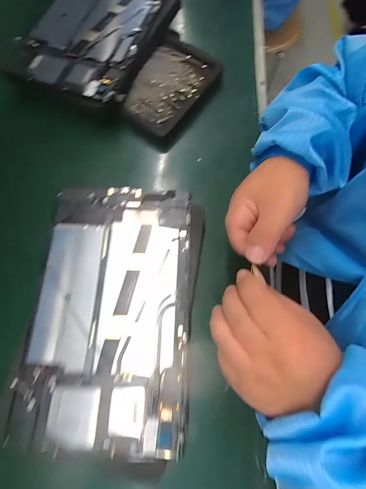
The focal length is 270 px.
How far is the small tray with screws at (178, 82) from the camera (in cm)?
37.5
